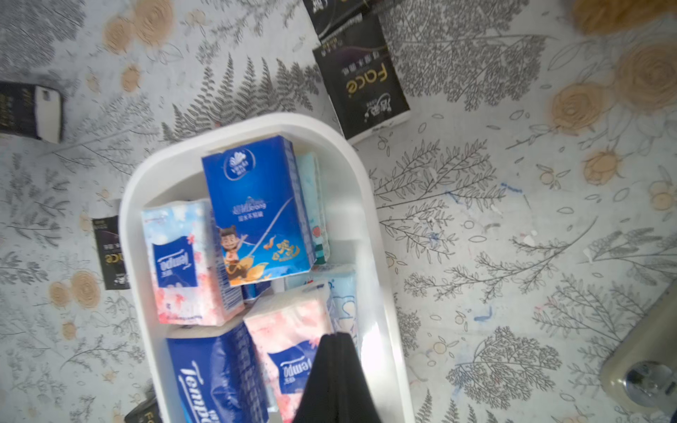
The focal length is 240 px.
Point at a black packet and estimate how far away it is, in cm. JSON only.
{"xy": [353, 59], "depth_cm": 15.3}
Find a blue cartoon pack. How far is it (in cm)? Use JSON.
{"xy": [250, 173], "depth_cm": 13.2}
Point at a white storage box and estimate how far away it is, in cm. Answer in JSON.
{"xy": [168, 178], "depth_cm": 14.9}
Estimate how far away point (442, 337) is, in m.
0.180
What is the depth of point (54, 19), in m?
0.227
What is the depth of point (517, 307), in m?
0.168
